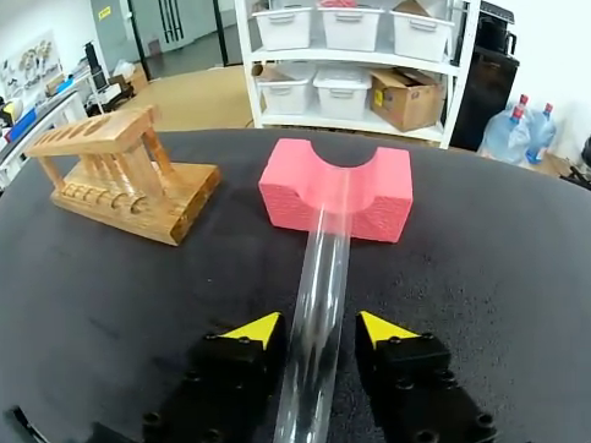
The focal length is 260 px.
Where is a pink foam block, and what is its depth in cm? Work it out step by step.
Location: (300, 184)
Edges: (261, 181), (412, 197)
Size in pixels = √((412 - 261)² + (197 - 181)²) = 152 px
Real size ≈ 8.0 cm
Distance from the camera = focal length · real size / size in pixels = 260 · 8.0 / 152 = 13.7 cm
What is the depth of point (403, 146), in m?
0.22
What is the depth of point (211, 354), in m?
0.07
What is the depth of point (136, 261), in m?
0.14
